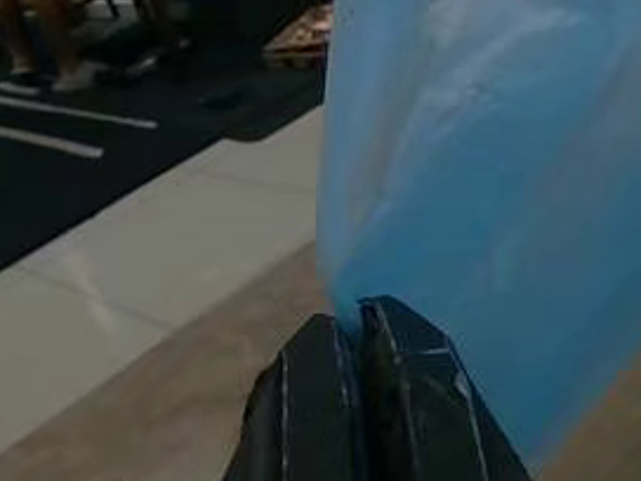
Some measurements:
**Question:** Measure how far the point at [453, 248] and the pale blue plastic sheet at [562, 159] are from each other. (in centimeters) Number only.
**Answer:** 1.9

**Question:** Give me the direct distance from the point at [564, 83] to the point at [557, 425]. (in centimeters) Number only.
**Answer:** 4.5

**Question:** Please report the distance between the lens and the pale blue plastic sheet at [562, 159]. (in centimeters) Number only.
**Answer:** 12.8

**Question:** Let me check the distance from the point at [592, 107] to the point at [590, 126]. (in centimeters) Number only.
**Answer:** 0.3

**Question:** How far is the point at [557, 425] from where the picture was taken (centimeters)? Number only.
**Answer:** 11.8

